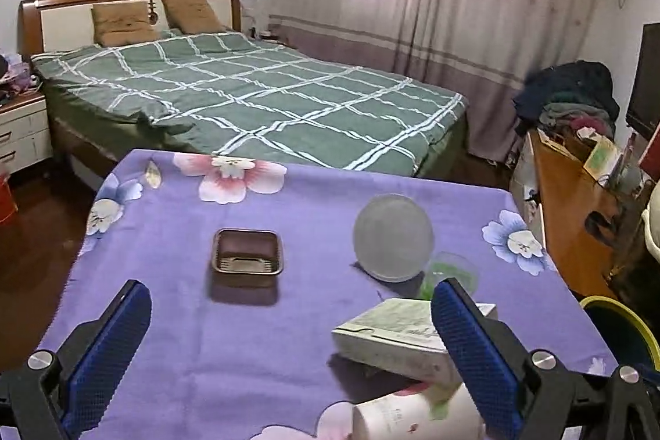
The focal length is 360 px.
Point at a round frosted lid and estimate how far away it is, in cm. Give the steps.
Position in the image: (393, 238)
Opposite edges: (393, 193), (393, 283)
Span in pixels = 283 - 193 = 90 px
Real span ≈ 9.8 cm
Depth = focal length × real span / span in pixels = 360 × 9.8 / 90 = 39.2 cm
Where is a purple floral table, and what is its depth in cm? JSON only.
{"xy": [266, 363], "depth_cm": 27.5}
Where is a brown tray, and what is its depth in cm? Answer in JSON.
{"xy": [247, 258], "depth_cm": 38.7}
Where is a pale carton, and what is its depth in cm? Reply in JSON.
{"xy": [397, 343], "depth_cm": 22.7}
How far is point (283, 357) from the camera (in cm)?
28.2
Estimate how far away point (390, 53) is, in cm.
295.5
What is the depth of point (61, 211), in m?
1.55
